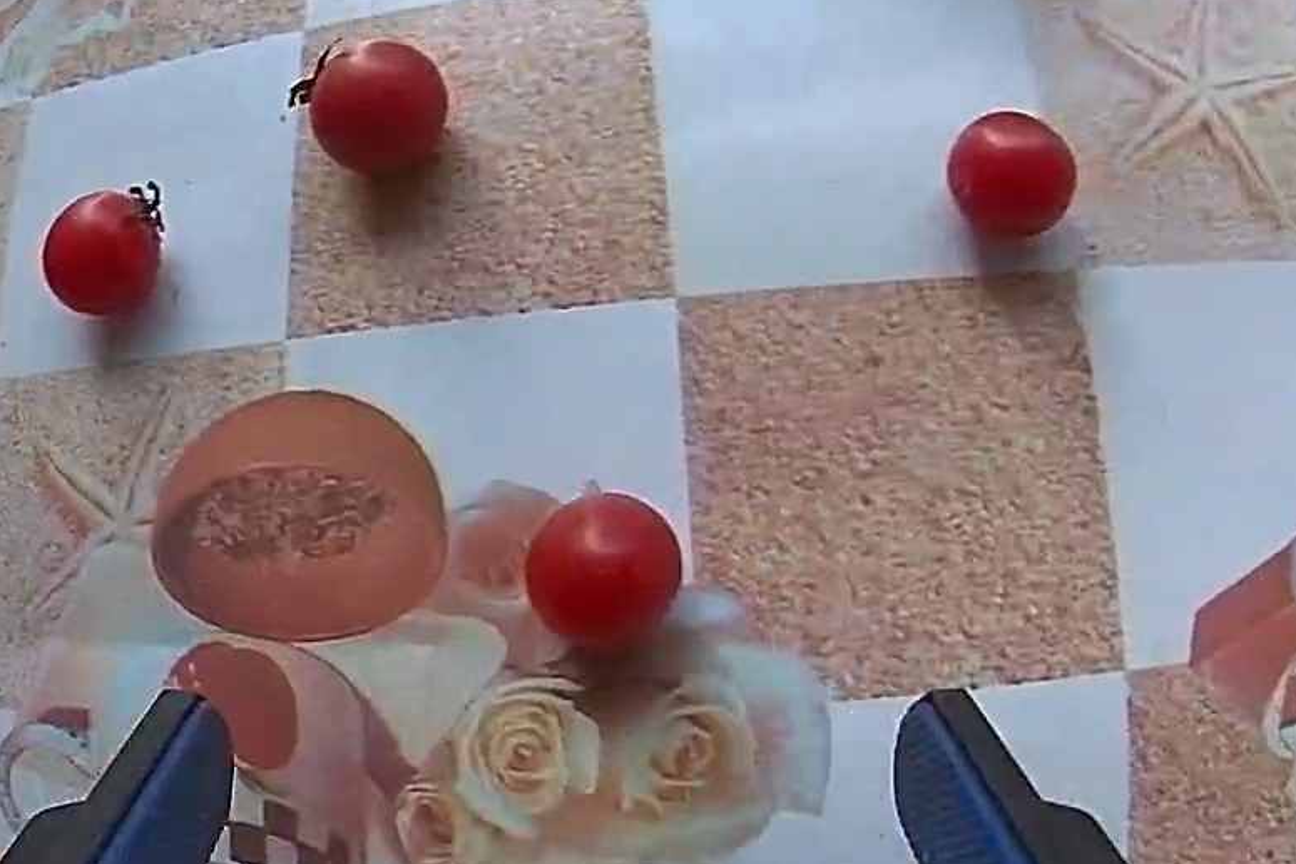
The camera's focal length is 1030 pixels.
### How wide does the red tomato at (602, 570) measure in mm?
The span of the red tomato at (602, 570) from edge to edge is 22 mm.

